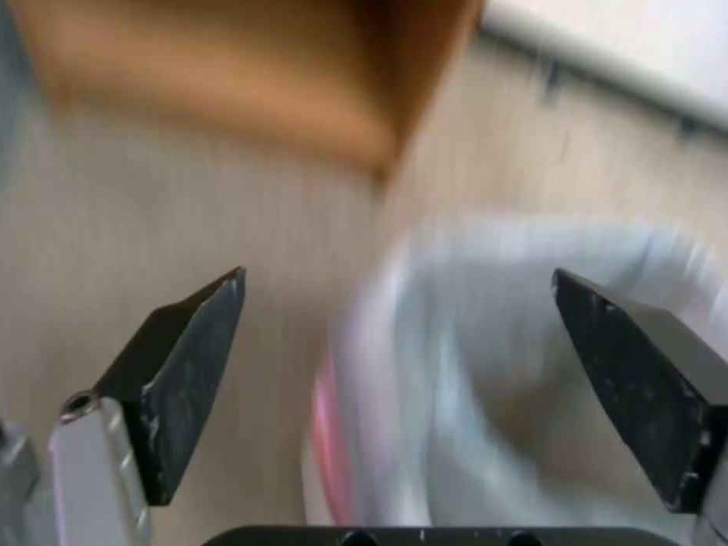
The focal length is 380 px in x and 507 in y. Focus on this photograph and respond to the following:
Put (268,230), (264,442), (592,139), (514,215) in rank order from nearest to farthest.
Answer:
(264,442), (268,230), (514,215), (592,139)

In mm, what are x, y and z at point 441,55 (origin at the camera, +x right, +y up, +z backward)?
(79, 166, -384)

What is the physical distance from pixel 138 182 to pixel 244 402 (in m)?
0.24

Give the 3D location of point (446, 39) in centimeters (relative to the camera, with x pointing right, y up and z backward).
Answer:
(8.2, 17.5, -37.5)

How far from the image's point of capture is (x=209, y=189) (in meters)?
0.47

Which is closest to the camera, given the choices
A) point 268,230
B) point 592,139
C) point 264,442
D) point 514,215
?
point 264,442

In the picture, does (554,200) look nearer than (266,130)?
No

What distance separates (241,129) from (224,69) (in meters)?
0.07

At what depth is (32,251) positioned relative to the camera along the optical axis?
0.38 m

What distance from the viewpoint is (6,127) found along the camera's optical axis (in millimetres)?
416

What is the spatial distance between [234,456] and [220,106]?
290 mm

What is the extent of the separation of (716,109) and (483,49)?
0.59 metres

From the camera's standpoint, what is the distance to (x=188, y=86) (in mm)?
430

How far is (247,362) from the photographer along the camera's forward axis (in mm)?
403

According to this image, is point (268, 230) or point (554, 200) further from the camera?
point (554, 200)

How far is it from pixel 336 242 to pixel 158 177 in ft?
0.73

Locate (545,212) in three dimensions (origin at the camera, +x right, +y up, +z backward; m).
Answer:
(0.308, 0.077, -0.638)

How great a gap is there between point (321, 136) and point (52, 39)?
27.9 cm

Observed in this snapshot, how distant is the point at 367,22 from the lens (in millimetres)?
571

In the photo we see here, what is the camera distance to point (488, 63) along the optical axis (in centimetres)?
74.3

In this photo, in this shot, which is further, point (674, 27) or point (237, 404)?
point (674, 27)

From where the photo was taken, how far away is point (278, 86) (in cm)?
47.3

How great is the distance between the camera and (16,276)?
1.211 ft
